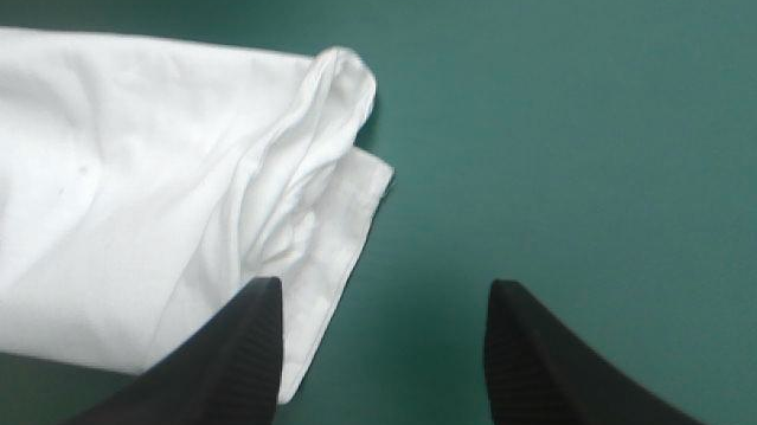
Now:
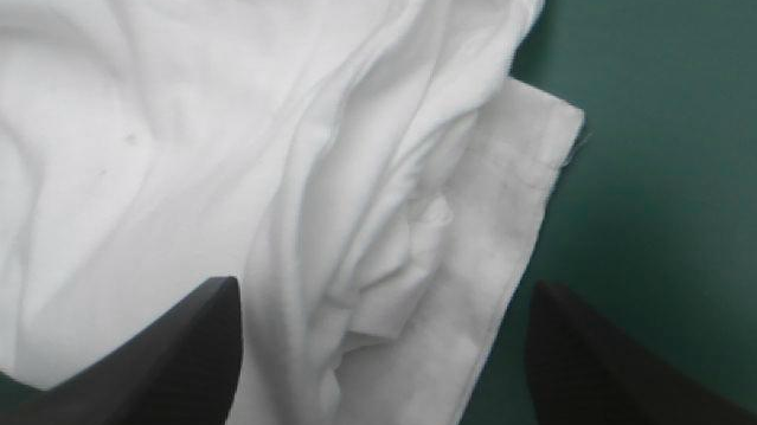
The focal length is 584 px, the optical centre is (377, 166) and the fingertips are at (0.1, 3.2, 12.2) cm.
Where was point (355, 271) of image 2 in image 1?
[261, 250]
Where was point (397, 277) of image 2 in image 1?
[284, 256]
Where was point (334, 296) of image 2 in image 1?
[248, 263]
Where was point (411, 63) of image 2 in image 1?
[301, 133]
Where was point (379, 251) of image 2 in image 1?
[275, 240]
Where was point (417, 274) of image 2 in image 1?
[296, 255]
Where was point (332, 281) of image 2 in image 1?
[248, 254]
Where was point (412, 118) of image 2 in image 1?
[300, 163]
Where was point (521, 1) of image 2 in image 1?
[360, 106]
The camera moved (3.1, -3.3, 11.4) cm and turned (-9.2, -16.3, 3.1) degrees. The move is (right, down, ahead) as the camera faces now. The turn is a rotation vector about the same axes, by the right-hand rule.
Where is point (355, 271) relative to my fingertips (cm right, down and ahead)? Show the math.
Same point in image 1: (261, 250)
Lens distortion: small
Without the rotation = (261, 250) rotated by (9.2, 16.3, -3.1) degrees = (431, 156)
Parallax in y = 156 − 271 = -115 px
Pixels from centre = 156 − 166 = -10 px
Depth = (focal length × move down − pixels from centre × move ahead) / parallax = (584 × (-3.3) − (-10) × 11.4) / (-115) = (-1927.2 − (-114)) / (-115) = -1813.2 / (-115) = 15.8 cm
Right of the camera = (x − centre x) × depth / focal length = (355 − 377) × 15.8 / 584 = -0.6 cm
Down from the camera = (y − centre y) × depth / focal length = (271 − 166) × 15.8 / 584 = 2.8 cm
From the fingertips = (right, down, depth) − fingertips = (-0.6, 2.8, 15.8) − (0.1, 3.2, 12.2) = (-0.7, -0.4, 3.6) cm
Would closing now pinch that exact spot? no
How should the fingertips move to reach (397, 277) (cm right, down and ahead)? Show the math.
Same point in image 1: (284, 256)
Lens distortion: small
Without the rotation = (284, 256) rotated by (9.2, 16.3, -3.1) degrees = (454, 161)
Parallax in y = 161 − 277 = -116 px
Pixels from centre = 161 − 166 = -5 px
Depth = (focal length × move down − pixels from centre × move ahead) / parallax = (584 × (-3.3) − (-5) × 11.4) / (-116) = (-1927.2 − (-57)) / (-116) = -1870.2 / (-116) = 16.1 cm
Right of the camera = (x − centre x) × depth / focal length = (397 − 377) × 16.1 / 584 = 0.6 cm
Down from the camera = (y − centre y) × depth / focal length = (277 − 166) × 16.1 / 584 = 3.1 cm
From the fingertips = (right, down, depth) − fingertips = (0.6, 3.1, 16.1) − (0.1, 3.2, 12.2) = (0.5, -0.1, 3.9) cm
Would closing now pinch that exact spot? no
